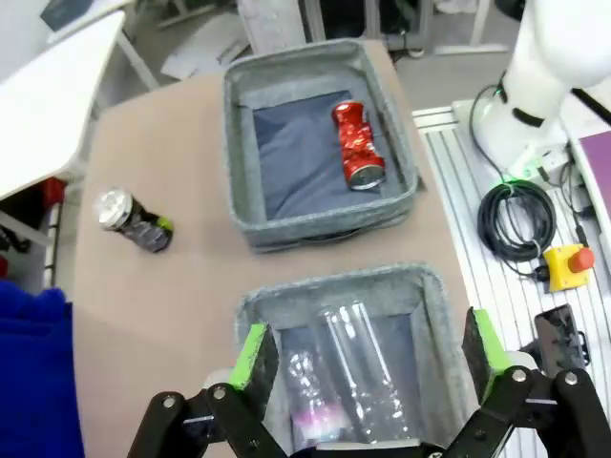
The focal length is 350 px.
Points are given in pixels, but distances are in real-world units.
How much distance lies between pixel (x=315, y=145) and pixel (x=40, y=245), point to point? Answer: About 1943 mm.
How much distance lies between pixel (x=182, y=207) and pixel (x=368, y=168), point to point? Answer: About 283 mm.
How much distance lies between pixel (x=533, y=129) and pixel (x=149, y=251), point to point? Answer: About 646 mm.
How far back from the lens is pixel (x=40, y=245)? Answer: About 1620 mm.
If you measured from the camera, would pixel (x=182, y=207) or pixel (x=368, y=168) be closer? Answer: Pixel (x=368, y=168).
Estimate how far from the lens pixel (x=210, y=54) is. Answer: About 1794 mm.
